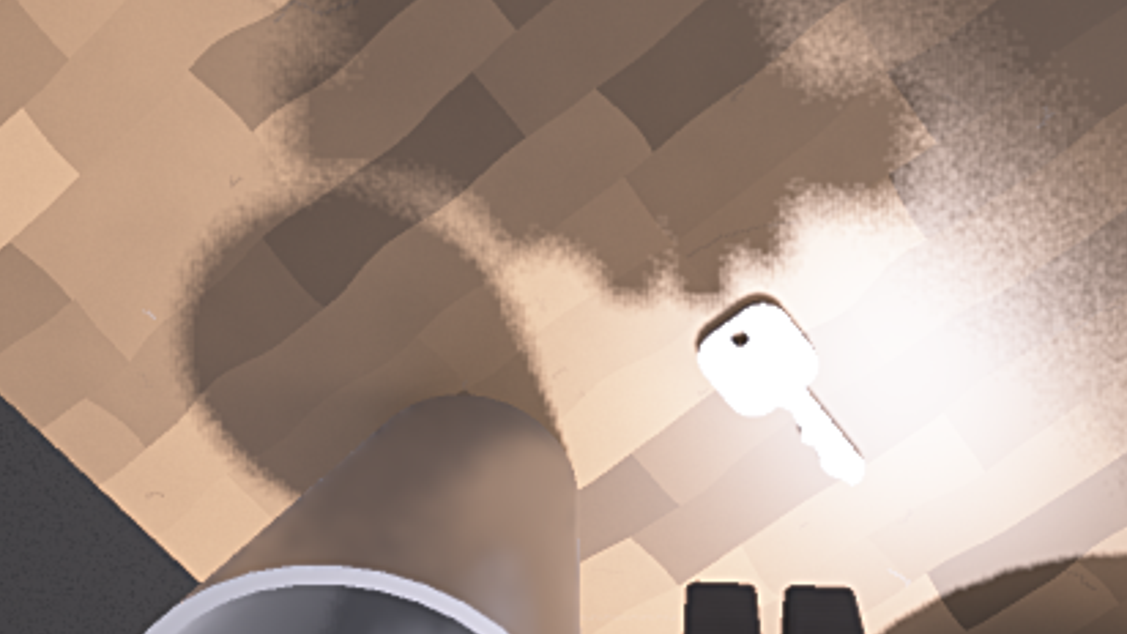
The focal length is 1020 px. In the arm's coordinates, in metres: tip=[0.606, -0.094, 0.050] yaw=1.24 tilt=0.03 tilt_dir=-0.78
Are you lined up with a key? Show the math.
Key: pixel (775, 378)
Spot straight below the gripper: (749, 407)
Error right in the image ≈ 0.004 m
Error up in the image ≈ 0.009 m
Image right, in the arm's axes = (cos(yaw), sin(yaw)) = (cos(1.24), sin(1.24)) = (0.325, 0.946)
Image up, in the arm's axes = (-sin(yaw), cos(yaw)) = (-0.946, 0.325)
Move = error right × image right + error up × image up = 0.004 × (0.325, 0.946) + 0.009 × (-0.946, 0.325) = (-0.007, 0.007) m
Target = tip + move = (0.606, -0.094) + (-0.007, 0.007) = (0.599, -0.087) m
Length of the move = √((-0.007)² + 0.007²) = 0.010 m
Lined up (within 0.02 m)? 0.010 < 0.02, so yes
